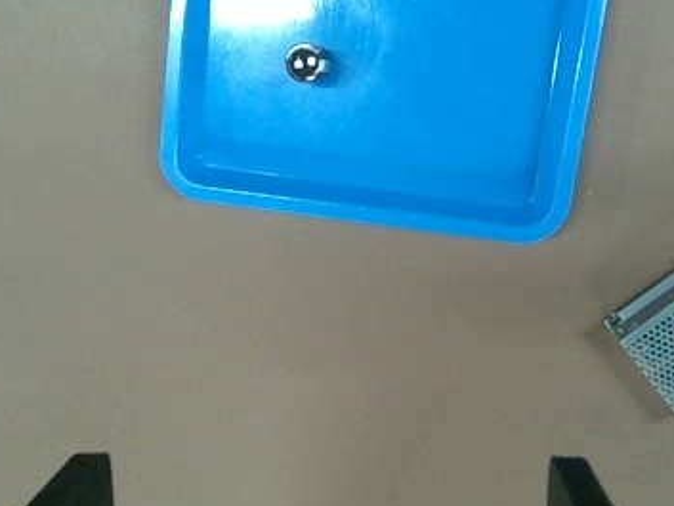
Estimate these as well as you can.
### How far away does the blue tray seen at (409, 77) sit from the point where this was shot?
23.6 inches

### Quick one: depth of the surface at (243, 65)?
23.9 inches

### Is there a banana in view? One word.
No

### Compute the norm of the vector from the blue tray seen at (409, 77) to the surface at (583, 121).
5.7 inches

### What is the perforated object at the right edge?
A grey metal box with holes

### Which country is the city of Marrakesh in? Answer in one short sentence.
Marrakesh is in Morocco.

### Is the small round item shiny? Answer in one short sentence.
Yes, the small round item is shiny.

